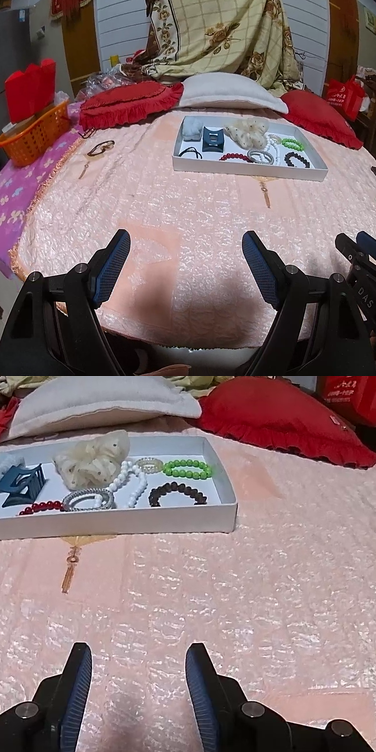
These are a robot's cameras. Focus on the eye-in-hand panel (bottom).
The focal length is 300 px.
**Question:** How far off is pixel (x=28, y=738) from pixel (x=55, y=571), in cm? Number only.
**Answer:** 21.9

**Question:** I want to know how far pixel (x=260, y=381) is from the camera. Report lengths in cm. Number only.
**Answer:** 58.9

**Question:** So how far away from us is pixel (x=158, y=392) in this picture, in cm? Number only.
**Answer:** 50.0

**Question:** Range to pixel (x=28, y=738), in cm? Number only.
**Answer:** 6.0

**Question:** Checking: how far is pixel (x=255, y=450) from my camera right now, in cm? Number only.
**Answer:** 49.3

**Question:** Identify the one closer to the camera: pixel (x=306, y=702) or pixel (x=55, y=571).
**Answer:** pixel (x=306, y=702)

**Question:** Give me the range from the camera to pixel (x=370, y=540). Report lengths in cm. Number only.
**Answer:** 32.6

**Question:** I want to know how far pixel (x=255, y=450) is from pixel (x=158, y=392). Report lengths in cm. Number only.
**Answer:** 20.6

